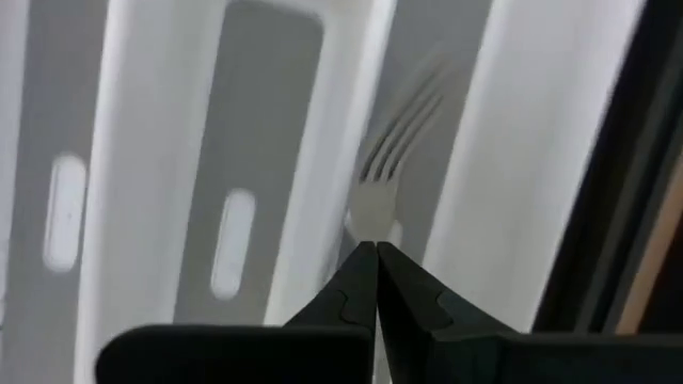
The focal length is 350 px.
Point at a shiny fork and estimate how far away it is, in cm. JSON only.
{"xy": [413, 115], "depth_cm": 11.6}
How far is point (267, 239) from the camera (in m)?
0.127
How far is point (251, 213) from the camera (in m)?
0.125
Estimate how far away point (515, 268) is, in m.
0.128
